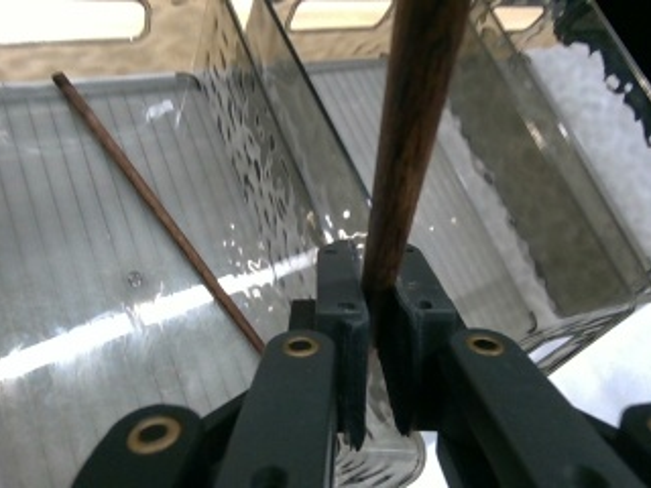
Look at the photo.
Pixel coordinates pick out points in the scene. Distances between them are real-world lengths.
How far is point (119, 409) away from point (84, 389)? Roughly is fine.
0.02 meters

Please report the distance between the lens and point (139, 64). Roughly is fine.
0.27 meters

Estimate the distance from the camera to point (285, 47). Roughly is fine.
0.24 meters

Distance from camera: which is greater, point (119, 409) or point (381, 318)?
point (119, 409)

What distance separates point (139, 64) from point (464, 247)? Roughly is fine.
0.25 meters

